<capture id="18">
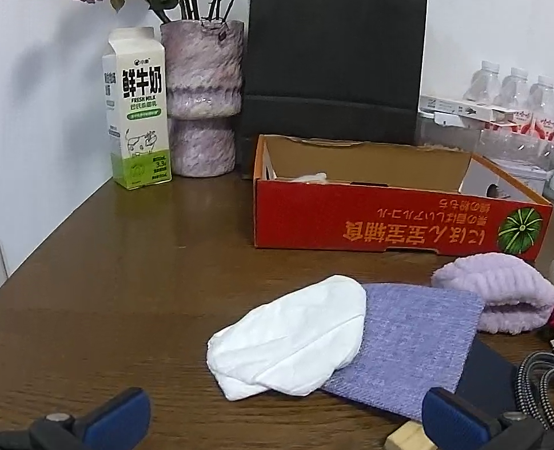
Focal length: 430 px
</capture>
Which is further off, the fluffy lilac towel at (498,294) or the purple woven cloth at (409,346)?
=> It would be the fluffy lilac towel.
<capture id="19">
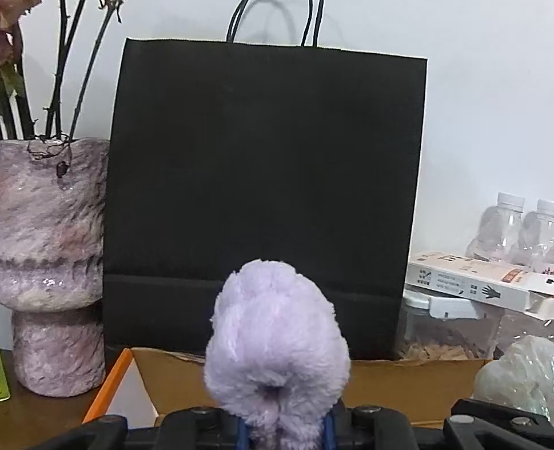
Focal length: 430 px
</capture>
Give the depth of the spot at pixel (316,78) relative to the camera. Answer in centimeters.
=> About 32.7 cm.
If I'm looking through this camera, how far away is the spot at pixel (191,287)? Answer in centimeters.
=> About 34.2 cm.
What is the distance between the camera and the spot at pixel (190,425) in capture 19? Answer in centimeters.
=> 8.8 cm from the camera.
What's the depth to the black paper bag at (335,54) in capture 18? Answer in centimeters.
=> About 58.0 cm.
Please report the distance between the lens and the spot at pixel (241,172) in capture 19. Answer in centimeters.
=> I'd estimate 33.6 cm.
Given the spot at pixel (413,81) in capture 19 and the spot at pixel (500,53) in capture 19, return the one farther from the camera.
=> The more distant is the spot at pixel (500,53) in capture 19.
